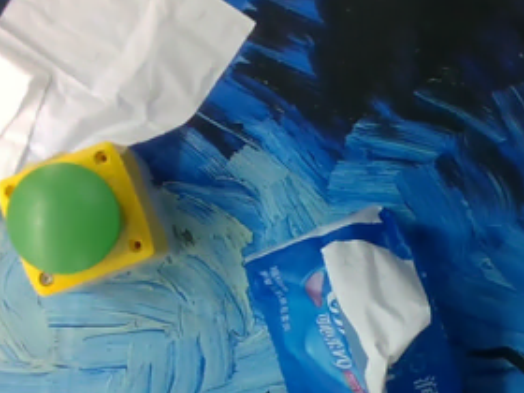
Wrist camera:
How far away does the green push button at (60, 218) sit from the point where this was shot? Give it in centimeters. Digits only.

44.8

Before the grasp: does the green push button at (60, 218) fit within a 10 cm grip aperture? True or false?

true

